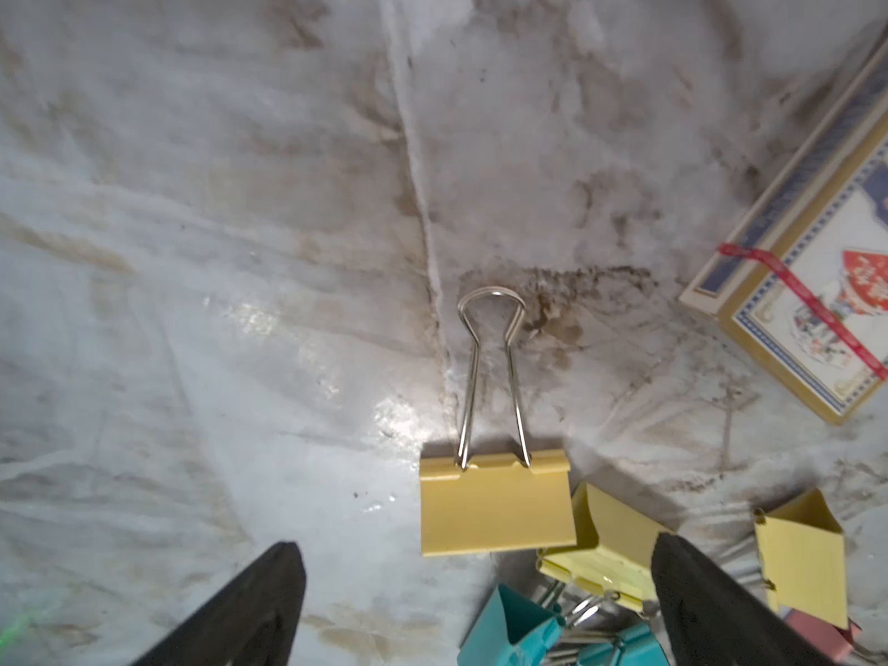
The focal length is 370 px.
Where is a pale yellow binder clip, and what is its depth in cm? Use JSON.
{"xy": [497, 498], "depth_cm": 12.3}
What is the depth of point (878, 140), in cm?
8.9
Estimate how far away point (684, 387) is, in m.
0.128
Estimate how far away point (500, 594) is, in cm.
13.9
